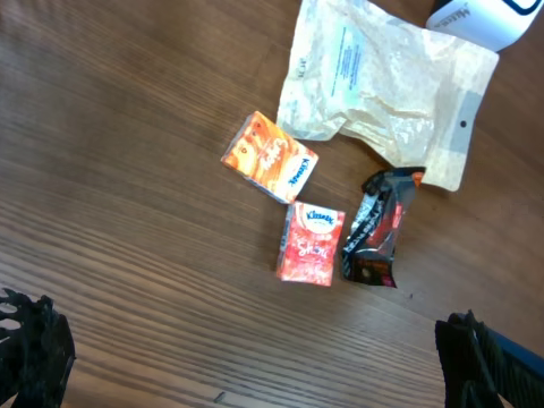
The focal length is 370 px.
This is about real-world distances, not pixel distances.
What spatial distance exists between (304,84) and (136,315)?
0.260m

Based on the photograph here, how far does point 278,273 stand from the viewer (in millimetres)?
344

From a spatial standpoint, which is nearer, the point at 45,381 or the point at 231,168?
the point at 45,381

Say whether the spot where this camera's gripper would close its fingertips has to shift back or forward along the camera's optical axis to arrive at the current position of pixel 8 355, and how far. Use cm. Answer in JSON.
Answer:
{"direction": "back", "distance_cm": 2.4}

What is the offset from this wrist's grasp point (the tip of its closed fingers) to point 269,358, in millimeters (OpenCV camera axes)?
(1, 121, 272)

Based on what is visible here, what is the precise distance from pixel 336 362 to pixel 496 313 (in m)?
0.241

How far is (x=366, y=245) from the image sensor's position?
1.244 feet

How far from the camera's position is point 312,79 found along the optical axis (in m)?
0.347

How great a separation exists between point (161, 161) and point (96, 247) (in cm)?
9.0

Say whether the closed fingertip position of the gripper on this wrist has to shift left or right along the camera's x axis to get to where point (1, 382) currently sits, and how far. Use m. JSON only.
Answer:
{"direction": "left", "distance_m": 0.048}

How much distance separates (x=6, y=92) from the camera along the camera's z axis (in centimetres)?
27.2

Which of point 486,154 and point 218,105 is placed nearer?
point 218,105

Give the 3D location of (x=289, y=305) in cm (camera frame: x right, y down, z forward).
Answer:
(1.7, 10.2, 37.1)

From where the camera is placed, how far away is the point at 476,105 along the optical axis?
413 mm

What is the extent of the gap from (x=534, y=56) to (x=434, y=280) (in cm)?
32.0

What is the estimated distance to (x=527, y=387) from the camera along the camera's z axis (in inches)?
2.64

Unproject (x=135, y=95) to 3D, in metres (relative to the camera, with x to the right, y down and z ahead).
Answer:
(-0.116, -0.092, 0.307)

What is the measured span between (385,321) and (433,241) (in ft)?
0.356

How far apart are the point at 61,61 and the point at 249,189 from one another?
188 millimetres

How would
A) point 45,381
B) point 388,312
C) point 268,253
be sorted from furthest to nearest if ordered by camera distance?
point 388,312
point 268,253
point 45,381

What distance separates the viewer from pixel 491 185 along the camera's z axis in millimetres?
466

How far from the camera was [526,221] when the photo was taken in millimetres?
494

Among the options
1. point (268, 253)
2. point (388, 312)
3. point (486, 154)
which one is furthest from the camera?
point (486, 154)

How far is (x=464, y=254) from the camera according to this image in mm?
455

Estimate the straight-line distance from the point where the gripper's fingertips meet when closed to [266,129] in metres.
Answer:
0.245

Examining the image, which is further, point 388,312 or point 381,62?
point 388,312

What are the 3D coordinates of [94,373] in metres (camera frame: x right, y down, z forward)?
(-0.152, 0.145, 0.307)
